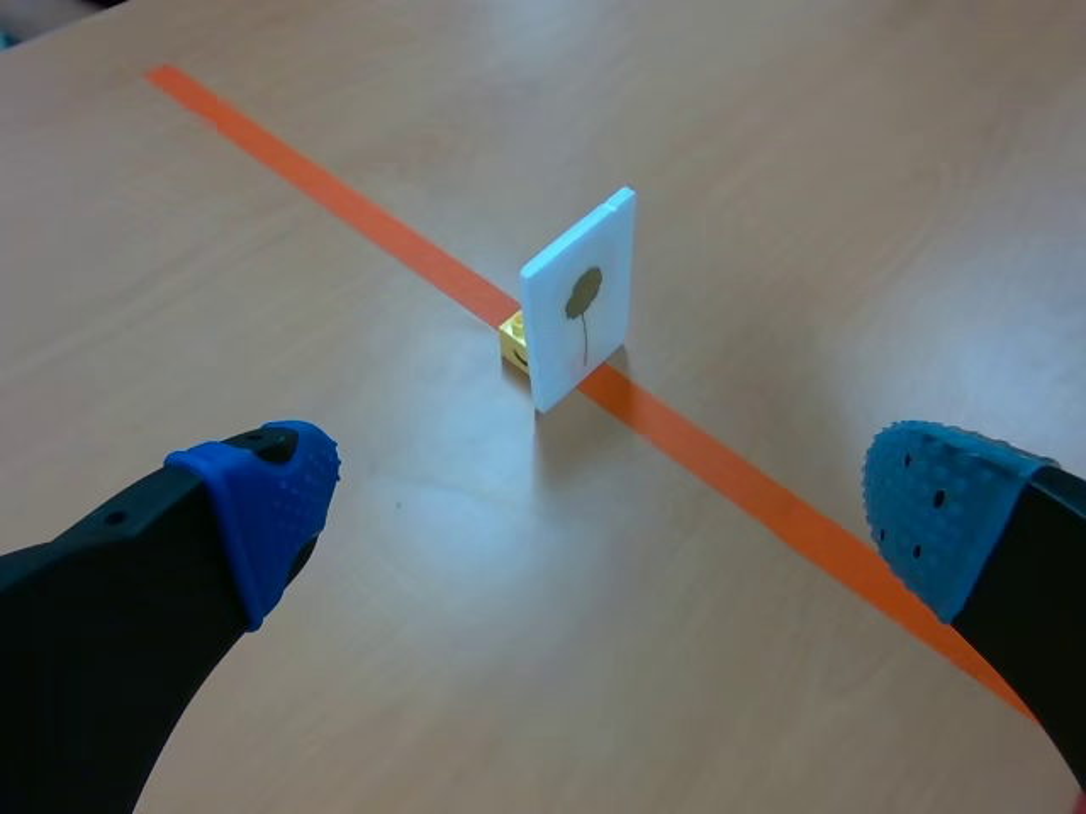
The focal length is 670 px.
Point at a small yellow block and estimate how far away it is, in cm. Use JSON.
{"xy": [511, 355], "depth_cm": 29.5}
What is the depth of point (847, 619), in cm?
24.2
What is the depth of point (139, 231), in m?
0.339
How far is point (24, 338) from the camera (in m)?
0.304
